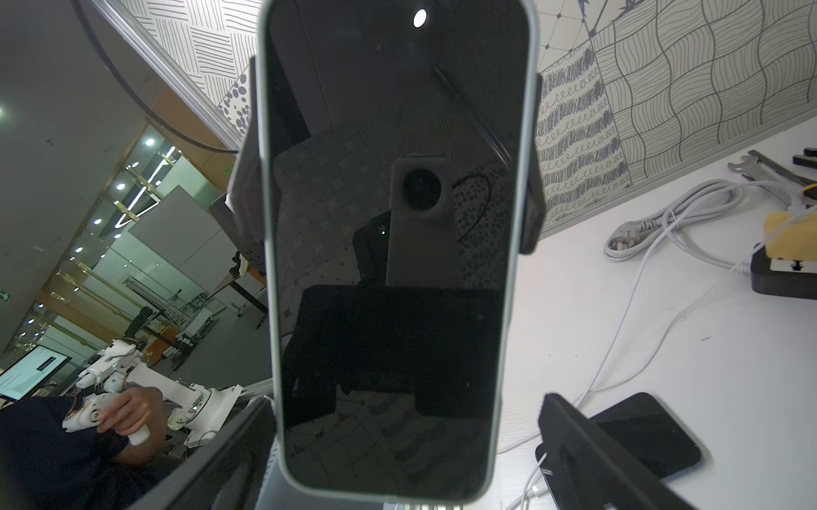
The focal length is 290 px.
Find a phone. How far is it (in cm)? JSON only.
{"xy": [398, 86], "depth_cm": 7.5}
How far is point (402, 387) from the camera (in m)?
0.09
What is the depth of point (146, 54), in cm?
58.8
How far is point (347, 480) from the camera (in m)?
0.10
